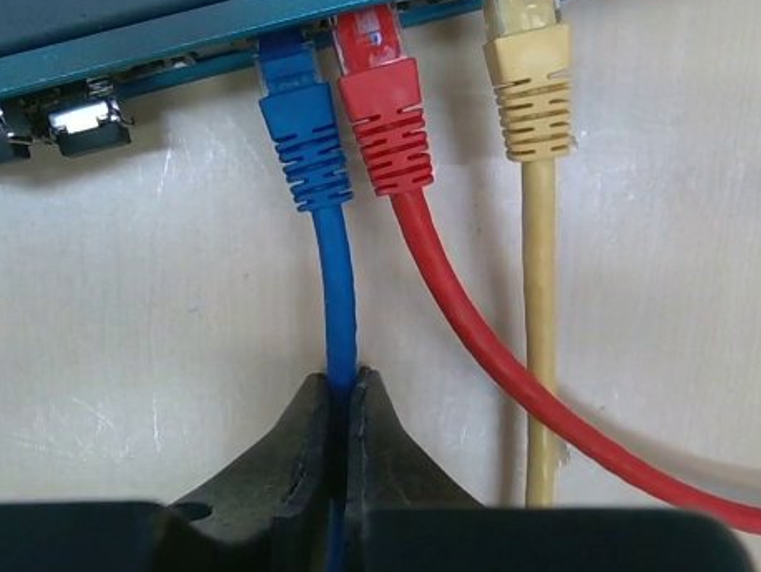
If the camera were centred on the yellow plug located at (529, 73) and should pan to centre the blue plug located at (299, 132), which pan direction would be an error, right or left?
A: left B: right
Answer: B
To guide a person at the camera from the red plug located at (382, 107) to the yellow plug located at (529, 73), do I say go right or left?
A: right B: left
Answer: A
